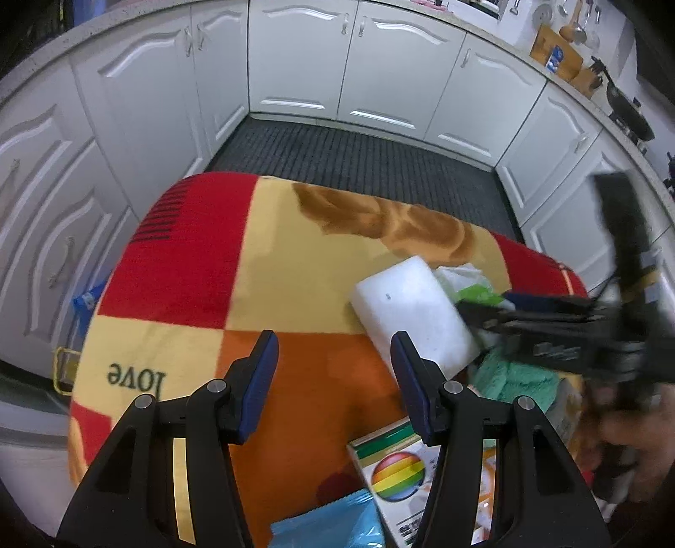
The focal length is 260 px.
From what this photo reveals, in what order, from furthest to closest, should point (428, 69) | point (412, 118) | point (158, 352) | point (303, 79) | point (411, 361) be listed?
point (412, 118)
point (303, 79)
point (428, 69)
point (158, 352)
point (411, 361)

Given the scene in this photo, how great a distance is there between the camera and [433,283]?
0.554 feet

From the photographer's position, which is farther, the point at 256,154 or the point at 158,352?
the point at 256,154

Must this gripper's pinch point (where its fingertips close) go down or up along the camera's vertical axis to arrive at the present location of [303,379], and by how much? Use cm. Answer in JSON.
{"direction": "down", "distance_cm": 3.3}

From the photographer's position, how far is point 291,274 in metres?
0.194

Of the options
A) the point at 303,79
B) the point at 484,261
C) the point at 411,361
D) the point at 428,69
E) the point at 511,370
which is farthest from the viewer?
the point at 303,79

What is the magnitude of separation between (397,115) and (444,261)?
3.736 ft

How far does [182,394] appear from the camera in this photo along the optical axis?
0.465 ft

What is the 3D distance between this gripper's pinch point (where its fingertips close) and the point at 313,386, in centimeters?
4.8

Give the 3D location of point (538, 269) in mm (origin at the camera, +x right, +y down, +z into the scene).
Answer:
(243, -8, 238)

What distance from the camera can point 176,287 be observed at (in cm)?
17.7

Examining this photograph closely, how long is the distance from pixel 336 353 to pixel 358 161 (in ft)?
3.447

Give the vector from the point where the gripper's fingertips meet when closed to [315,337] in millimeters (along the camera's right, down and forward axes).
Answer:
(-12, 7, 44)

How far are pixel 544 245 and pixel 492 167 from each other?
2.032ft

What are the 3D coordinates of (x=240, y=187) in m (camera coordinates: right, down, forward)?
(-0.090, -0.085, 0.231)

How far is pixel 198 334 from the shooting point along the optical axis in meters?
0.163

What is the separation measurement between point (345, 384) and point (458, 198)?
44.29 inches

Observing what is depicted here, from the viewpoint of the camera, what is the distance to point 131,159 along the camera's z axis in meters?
0.442

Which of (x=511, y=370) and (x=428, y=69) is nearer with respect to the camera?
(x=511, y=370)

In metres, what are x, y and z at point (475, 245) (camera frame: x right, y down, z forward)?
(0.143, -0.031, 0.234)

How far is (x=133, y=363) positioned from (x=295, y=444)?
131 millimetres

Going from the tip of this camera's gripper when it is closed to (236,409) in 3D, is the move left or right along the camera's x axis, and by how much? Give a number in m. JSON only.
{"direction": "left", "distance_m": 0.028}

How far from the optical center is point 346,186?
0.961 metres

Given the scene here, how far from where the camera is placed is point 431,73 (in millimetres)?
809

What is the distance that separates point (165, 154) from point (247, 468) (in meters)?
0.788

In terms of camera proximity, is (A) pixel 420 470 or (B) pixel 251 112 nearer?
(A) pixel 420 470

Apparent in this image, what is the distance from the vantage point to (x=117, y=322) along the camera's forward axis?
154mm
